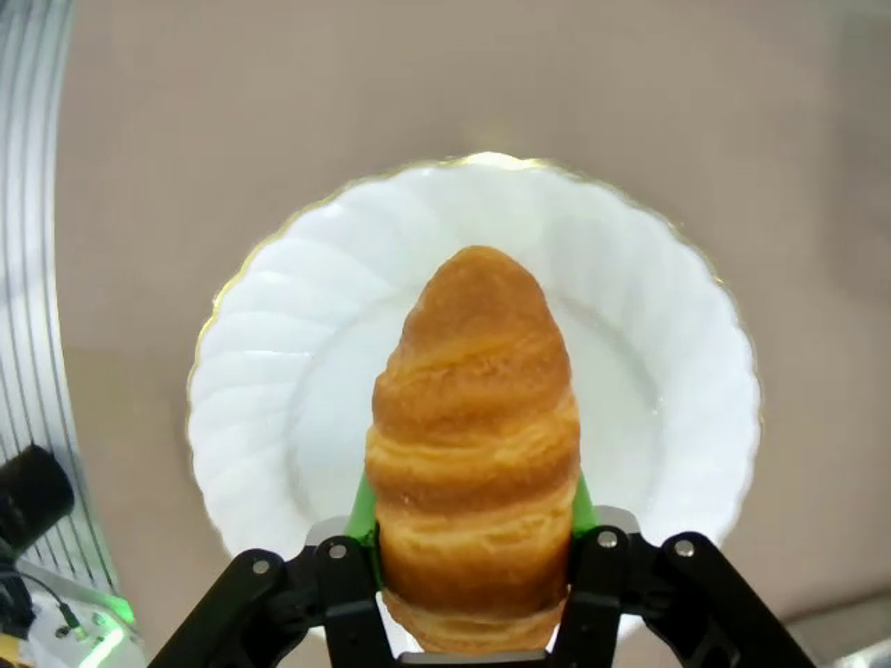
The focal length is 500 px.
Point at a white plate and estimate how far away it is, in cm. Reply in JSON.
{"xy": [301, 333], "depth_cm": 17.0}
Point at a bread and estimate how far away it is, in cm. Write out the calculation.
Position in the image: (471, 448)
Edges: (366, 450), (578, 450)
Span in the image = 578 − 366 = 212 px
Actual span ≈ 4.7 cm
Depth = focal length × actual span / span in the image = 500 × 4.7 / 212 = 11.1 cm
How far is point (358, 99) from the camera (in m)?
0.155
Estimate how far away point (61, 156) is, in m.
0.164
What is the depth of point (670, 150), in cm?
15.4
